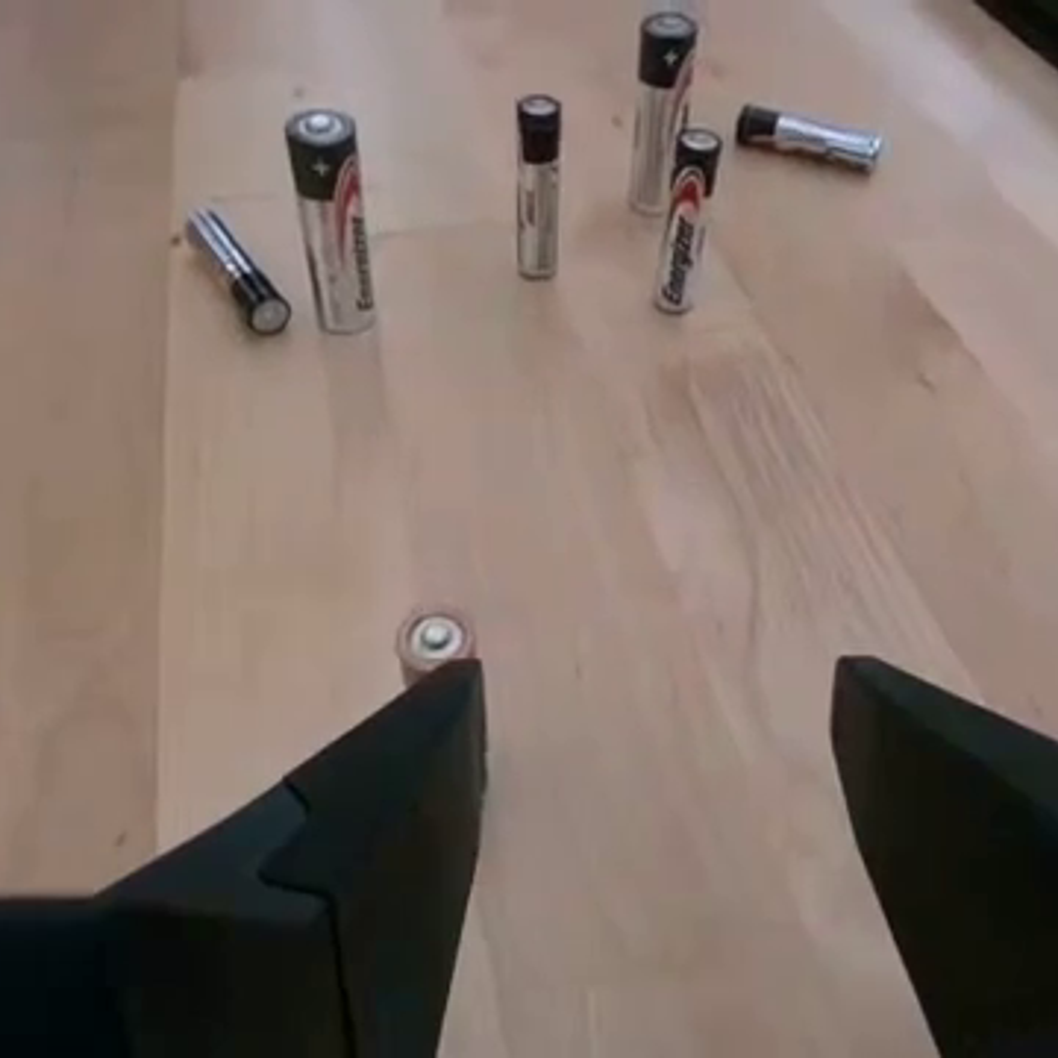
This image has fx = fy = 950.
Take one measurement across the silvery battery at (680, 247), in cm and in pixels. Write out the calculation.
True span ≈ 4.4 cm
Endpoints: (670, 312), (701, 130)
Span in pixels = √((701 − 670)² + (312 − 130)²) = 185 px
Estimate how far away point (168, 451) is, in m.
0.20
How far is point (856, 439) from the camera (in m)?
0.21
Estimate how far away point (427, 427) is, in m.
0.20
